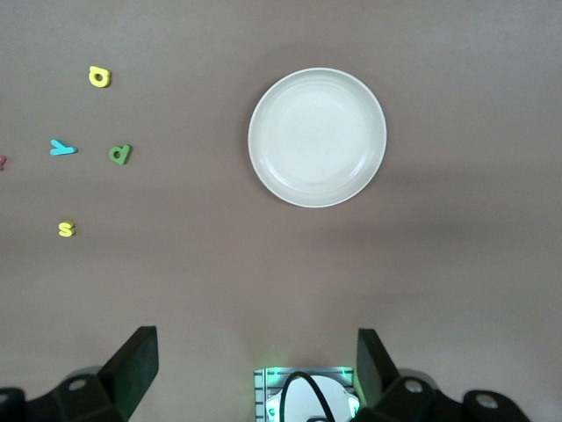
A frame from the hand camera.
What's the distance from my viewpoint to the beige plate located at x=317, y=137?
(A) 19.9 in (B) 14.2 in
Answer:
A
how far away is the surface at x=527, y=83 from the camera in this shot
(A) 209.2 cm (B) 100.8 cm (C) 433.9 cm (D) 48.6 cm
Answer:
D
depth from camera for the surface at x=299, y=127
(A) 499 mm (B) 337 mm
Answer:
A
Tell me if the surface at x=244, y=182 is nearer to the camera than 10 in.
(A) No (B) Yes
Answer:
A
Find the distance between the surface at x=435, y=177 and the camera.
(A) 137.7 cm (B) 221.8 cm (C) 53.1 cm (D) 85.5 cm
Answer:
C
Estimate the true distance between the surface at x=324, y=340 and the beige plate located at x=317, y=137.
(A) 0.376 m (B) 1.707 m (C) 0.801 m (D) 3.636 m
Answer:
A
